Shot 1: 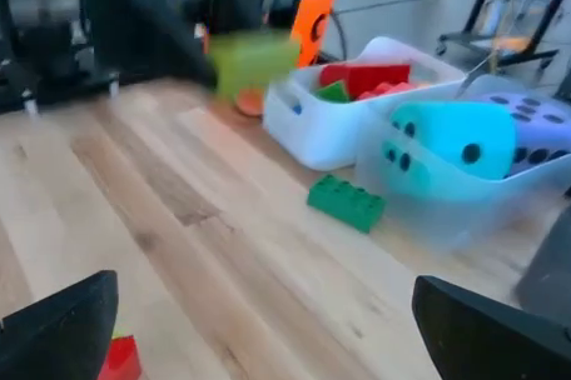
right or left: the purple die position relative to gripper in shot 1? right
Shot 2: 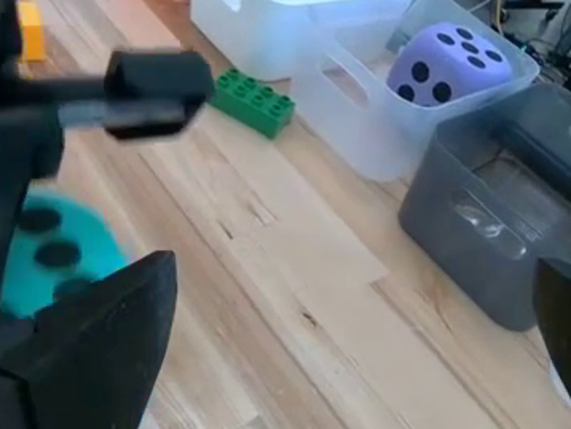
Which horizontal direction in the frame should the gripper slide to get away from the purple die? left
